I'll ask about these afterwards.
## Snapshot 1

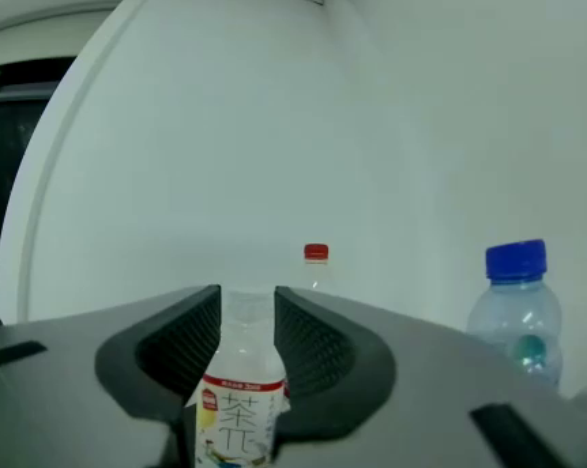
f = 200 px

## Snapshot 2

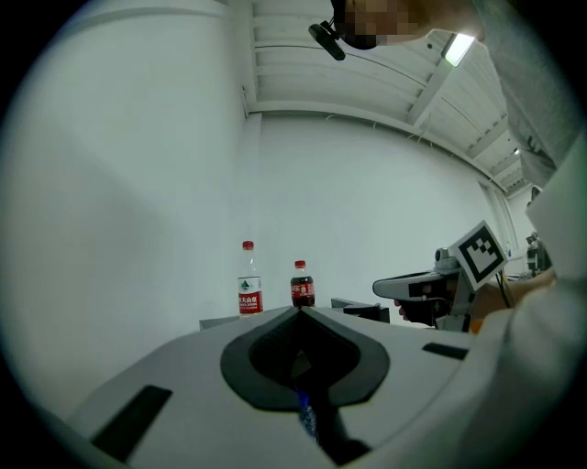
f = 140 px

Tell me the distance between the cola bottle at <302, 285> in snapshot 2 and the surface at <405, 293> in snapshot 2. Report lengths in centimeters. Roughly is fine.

22cm

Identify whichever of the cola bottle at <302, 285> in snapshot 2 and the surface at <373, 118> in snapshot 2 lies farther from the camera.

the surface at <373, 118> in snapshot 2

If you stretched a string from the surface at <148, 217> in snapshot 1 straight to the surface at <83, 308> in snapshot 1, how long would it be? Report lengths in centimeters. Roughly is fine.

26cm

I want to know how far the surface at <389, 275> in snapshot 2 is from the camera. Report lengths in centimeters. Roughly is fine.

82cm

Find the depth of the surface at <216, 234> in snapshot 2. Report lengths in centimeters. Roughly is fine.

61cm

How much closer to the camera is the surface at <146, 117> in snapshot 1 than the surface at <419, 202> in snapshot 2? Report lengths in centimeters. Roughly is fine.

66cm

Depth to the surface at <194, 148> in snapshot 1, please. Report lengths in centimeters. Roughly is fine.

43cm

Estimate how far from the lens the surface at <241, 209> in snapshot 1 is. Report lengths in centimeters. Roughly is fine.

47cm

